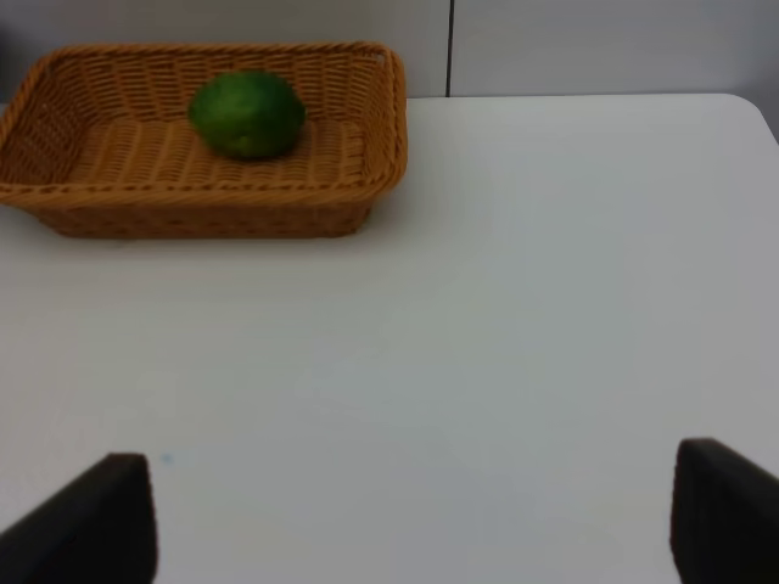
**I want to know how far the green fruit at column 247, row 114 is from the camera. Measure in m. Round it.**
0.58

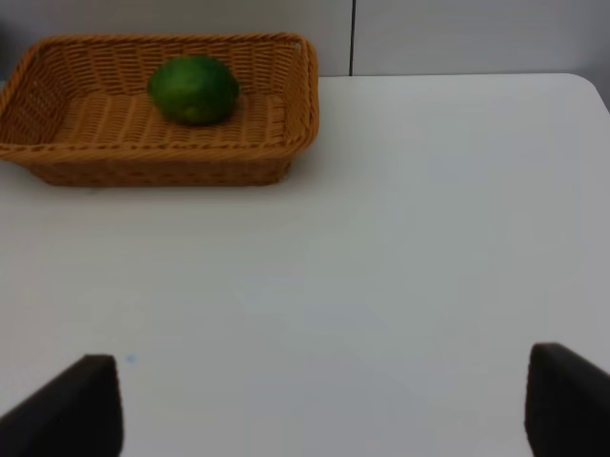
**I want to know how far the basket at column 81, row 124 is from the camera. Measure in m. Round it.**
0.63

